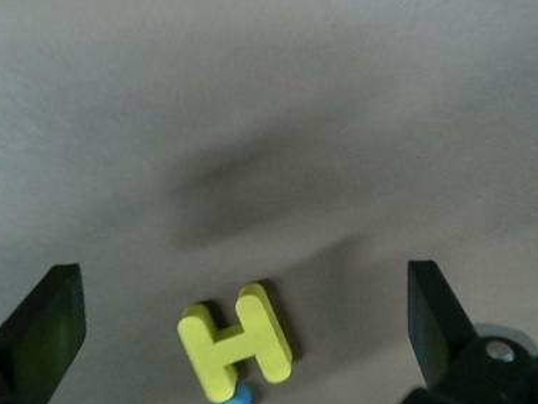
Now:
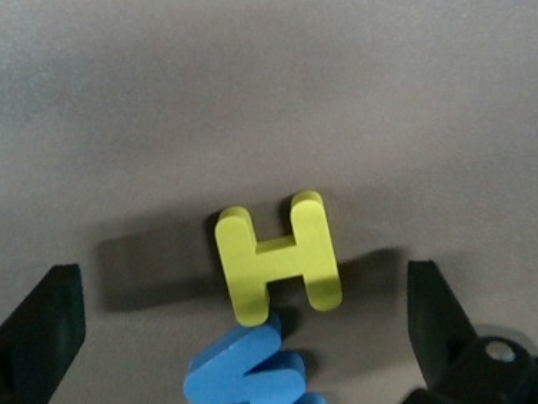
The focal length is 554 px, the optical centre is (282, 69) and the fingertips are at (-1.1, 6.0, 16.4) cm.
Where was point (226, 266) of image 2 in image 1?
[190, 355]
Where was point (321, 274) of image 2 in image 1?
[270, 352]
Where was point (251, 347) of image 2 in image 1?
out of view
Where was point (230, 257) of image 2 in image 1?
[192, 348]
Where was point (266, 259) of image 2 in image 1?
[222, 346]
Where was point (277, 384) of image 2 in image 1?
out of view
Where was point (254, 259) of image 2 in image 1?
[212, 348]
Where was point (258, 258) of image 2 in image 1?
[215, 347]
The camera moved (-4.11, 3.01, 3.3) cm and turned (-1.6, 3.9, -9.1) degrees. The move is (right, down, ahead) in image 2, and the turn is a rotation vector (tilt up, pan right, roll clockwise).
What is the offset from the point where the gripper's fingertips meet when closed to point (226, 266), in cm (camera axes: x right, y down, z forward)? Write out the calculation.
Same point in image 1: (190, 355)
Lens distortion: small
Without the rotation = (190, 355) rotated by (1.6, -3.9, 9.1) degrees = (109, 319)
Disparity in x = 109 - 226 = -117 px
Pixels from centre = 109 - 282 = -173 px
Depth = (focal length * move right - pixels from centre * move ahead) / disparity = (554 * (-4.11) - (-173) * 3.3) / (-117) = (-2276.94 - (-570.9)) / (-117) = -1706.04 / (-117) = 14.6 cm
Right of the camera = (x - centre x) * depth / focal length = (226 - 282) * 14.6 / 554 = -1.5 cm
Down from the camera = (y - centre y) * depth / focal length = (266 - 69) * 14.6 / 554 = 5.2 cm
Offset = (right, down, depth) - fingertips = (-1.5, 5.2, 14.6) - (-1.1, 6.0, 16.4) = (-0.4, -0.8, -1.8) cm
Is that point where the fingertips would close? yes
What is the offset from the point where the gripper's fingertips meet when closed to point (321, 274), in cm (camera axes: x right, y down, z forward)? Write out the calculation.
Same point in image 1: (270, 352)
Lens distortion: small
Without the rotation = (270, 352) rotated by (1.6, -3.9, 9.1) degrees = (190, 326)
Disparity in x = 190 - 321 = -131 px
Pixels from centre = 190 - 282 = -92 px
Depth = (focal length * move right - pixels from centre * move ahead) / disparity = (554 * (-4.11) - (-92) * 3.3) / (-131) = (-2276.94 - (-303.6)) / (-131) = -1973.34 / (-131) = 15.1 cm
Right of the camera = (x - centre x) * depth / focal length = (321 - 282) * 15.1 / 554 = 1.1 cm
Down from the camera = (y - centre y) * depth / focal length = (274 - 69) * 15.1 / 554 = 5.6 cm
Offset = (right, down, depth) - fingertips = (1.1, 5.6, 15.1) - (-1.1, 6.0, 16.4) = (2.2, -0.4, -1.3) cm
Is that point where the fingertips would close? maybe
